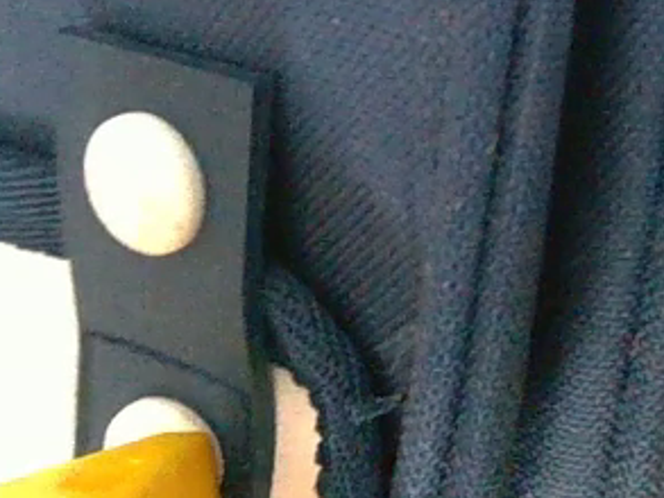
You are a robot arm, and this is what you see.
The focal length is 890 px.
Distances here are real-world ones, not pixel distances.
Q1. distance between the spot at (300, 50) and the spot at (347, 333)?
A1. About 2.9 centimeters.

Q2. Estimate how far the spot at (218, 372) lies from the spot at (62, 71) in the physical scene.
A2. About 3.4 centimeters.

Q3. How far is the spot at (146, 125) located from the spot at (522, 354)?
A3. About 4.2 centimeters.

